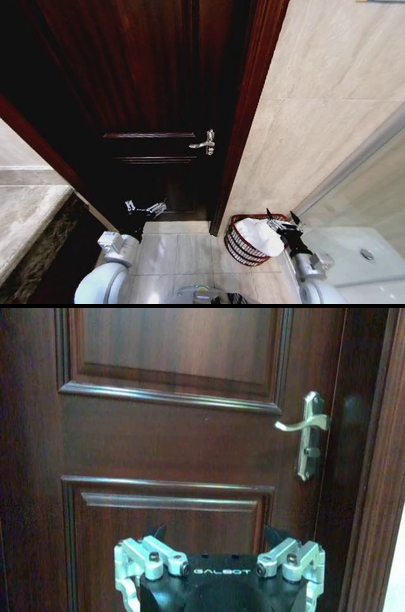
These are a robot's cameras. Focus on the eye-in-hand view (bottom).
As far as I can tell, point (96, 365) is 37.9 cm from the camera.
Point (96, 365) and the handle at (305, 429) sit about 42.4 cm from each other.
Going straight from point (12, 348) to point (304, 526) covers 63.4 cm.
The camera is separated from the handle at (305, 429) by 42.6 cm.
Looking through the camera, point (12, 348) is about 35.8 cm away.
Point (379, 426) lies at roughly 34.1 cm from the camera.
The distance separating point (273, 572) and point (387, 508) is roughly 36.6 cm.
